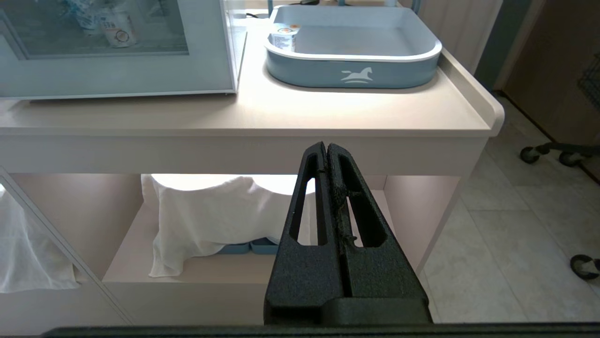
camera-to-blue tray at (356,65) distance:
532 millimetres.
depth reading for the cup at (285,37):
590 millimetres.
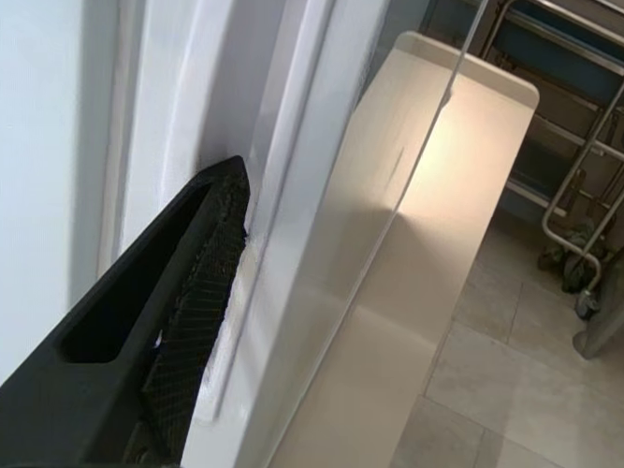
camera-to-door at (271,91) distance:
128 millimetres.
depth reading for the surface at (321,450):
363 millimetres.
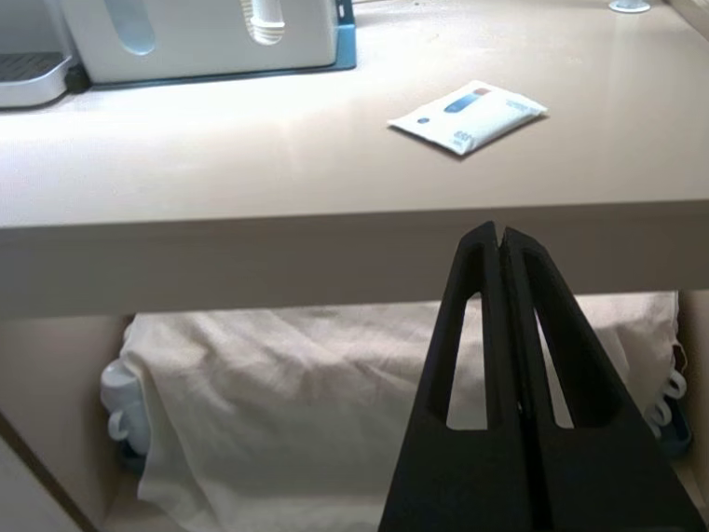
camera-to-small white packet at (467,116) distance:
569 millimetres.
depth reading for the white cloth at (289,414):
818 millimetres.
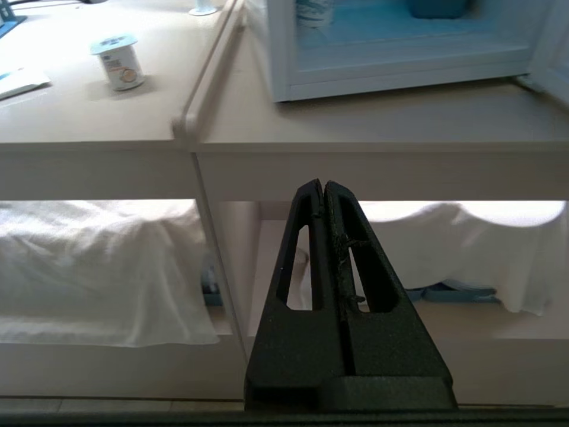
camera-to-surface at (115,25) distance:
790 millimetres.
depth reading for the fridge at (384,59):
491 millimetres.
